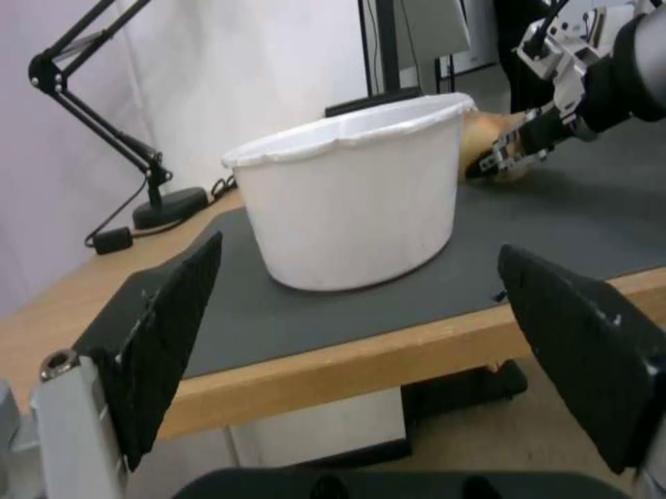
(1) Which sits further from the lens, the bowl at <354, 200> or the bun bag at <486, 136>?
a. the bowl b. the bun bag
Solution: b
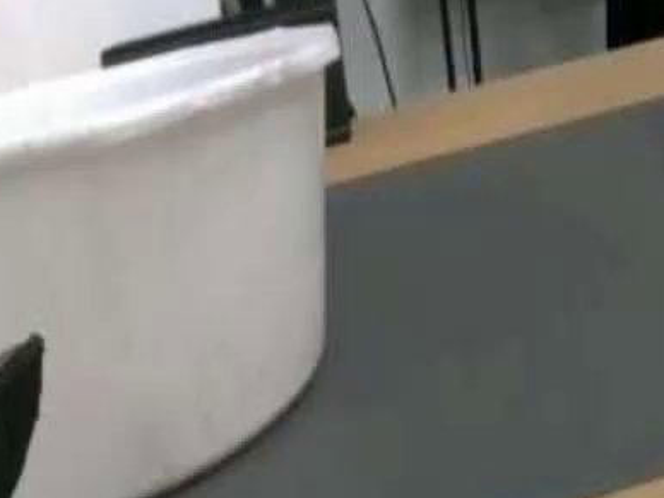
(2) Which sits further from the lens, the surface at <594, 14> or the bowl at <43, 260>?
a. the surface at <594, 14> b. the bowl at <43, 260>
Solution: a
